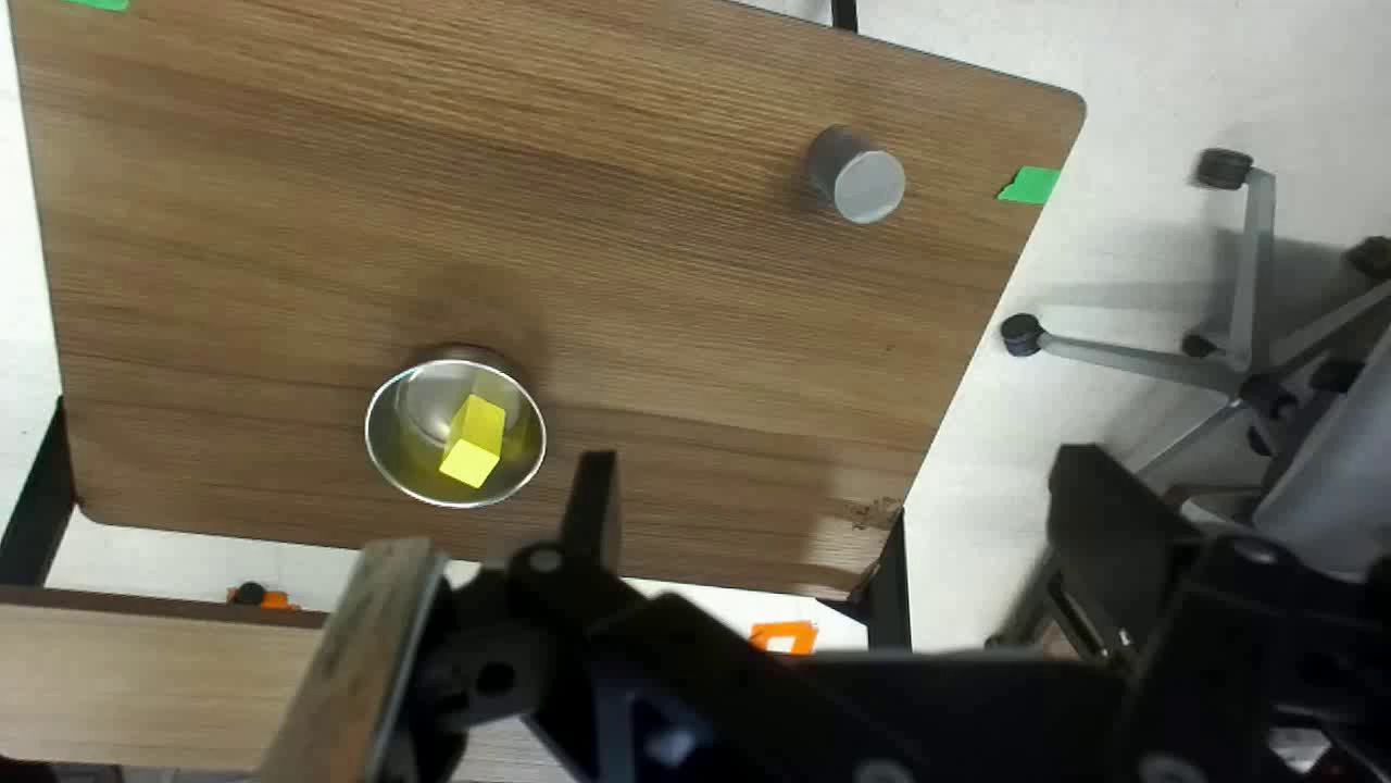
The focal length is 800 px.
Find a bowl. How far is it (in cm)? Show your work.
Position in the image: (417, 400)
Edge pixels: (386, 479), (526, 386)
Apparent size = √((526 - 386)² + (479 - 386)²) = 168 px
Actual size ≈ 11.6 cm
Depth = focal length × actual size / apparent size = 800 × 11.6 / 168 = 55.2 cm
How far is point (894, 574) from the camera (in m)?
0.702
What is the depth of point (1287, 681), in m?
0.100
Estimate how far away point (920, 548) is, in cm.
161.8
